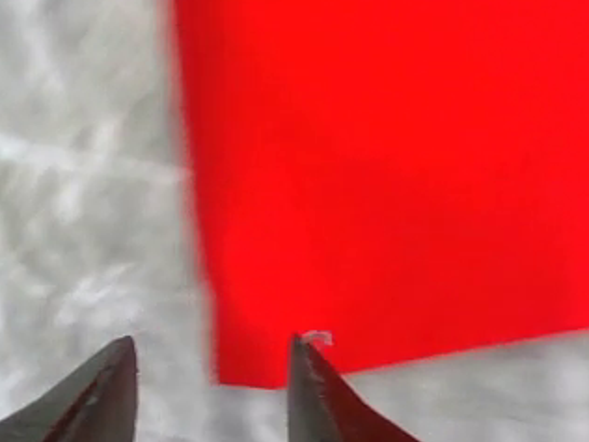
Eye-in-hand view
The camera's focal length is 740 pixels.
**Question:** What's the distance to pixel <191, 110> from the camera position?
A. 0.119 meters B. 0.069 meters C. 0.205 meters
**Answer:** C. 0.205 meters

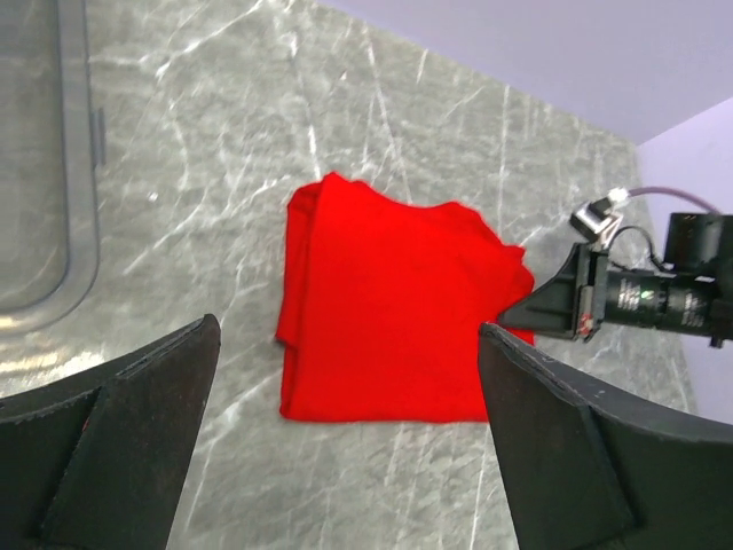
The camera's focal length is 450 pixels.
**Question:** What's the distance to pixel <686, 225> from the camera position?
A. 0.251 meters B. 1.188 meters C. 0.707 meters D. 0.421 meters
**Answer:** D. 0.421 meters

